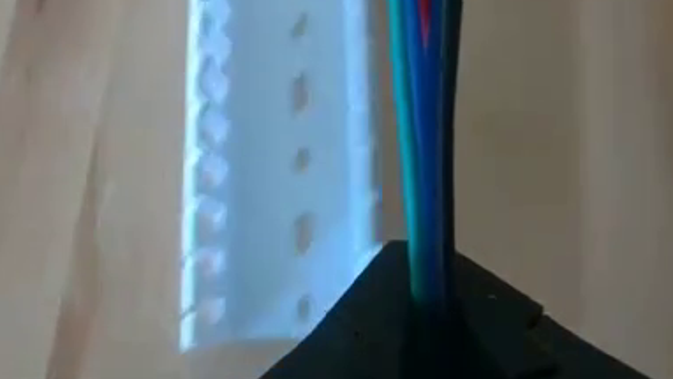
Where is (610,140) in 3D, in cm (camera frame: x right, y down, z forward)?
(9.5, -1.7, 19.3)

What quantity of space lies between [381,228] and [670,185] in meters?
0.099

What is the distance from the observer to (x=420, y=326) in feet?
0.269

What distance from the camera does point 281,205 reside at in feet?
0.647

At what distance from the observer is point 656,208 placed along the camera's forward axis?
18.8 cm

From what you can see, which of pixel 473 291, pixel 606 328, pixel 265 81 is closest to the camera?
pixel 473 291

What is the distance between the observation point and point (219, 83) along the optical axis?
0.681 feet

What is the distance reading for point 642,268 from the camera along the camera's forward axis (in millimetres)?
185

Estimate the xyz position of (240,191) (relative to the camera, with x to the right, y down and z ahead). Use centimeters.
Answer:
(-3.3, 0.0, 19.9)

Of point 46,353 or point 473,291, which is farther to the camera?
point 46,353

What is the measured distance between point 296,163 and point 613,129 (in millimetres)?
111

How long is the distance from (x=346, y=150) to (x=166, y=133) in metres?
0.067

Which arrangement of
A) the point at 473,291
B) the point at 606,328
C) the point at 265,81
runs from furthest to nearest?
1. the point at 265,81
2. the point at 606,328
3. the point at 473,291

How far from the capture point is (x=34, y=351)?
200 millimetres

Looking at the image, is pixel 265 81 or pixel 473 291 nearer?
pixel 473 291

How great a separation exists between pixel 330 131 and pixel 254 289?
6.0 centimetres

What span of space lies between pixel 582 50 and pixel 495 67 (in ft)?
0.104

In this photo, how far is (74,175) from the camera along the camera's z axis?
21.0cm

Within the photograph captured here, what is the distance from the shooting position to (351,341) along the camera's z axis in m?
0.067

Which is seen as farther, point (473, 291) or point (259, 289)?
point (259, 289)

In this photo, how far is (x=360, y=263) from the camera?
0.627 feet

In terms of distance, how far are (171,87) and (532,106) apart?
0.131 m

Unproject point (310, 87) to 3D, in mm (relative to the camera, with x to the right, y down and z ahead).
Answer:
(-9, -37, 204)
